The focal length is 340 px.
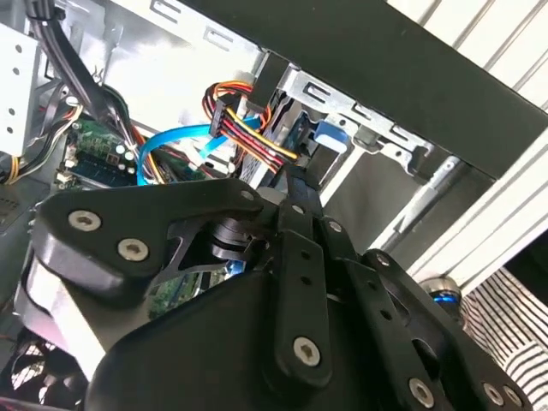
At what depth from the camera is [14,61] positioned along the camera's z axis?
144mm

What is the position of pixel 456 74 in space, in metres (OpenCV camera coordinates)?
(0.077, -0.054, 0.141)

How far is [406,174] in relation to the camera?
227 millimetres

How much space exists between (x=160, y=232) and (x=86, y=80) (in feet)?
0.499

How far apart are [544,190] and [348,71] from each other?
14.72 inches

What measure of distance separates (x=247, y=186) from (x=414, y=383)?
0.075 meters

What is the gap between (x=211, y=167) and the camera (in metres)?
0.346

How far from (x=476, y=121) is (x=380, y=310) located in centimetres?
11.3

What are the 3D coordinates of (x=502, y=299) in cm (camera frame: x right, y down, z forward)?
(39.2, 16.3, 57.3)

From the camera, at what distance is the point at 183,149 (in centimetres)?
28.0

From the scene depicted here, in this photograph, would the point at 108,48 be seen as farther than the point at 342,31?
Yes

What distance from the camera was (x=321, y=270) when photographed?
0.089 m

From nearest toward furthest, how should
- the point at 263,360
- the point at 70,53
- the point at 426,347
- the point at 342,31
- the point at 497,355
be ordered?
the point at 263,360 → the point at 426,347 → the point at 342,31 → the point at 70,53 → the point at 497,355

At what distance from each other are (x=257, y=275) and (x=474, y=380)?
2.27 inches

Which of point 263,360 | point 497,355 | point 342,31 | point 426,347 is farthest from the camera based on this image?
point 497,355

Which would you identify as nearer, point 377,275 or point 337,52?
point 377,275

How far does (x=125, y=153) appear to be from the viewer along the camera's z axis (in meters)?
0.323

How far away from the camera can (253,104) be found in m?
0.149

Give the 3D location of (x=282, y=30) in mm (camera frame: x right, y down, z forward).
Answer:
(4, -67, 130)

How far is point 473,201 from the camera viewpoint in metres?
0.176

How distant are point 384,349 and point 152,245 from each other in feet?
0.181

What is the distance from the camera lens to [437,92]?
0.144m

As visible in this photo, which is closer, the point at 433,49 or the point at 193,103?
the point at 433,49
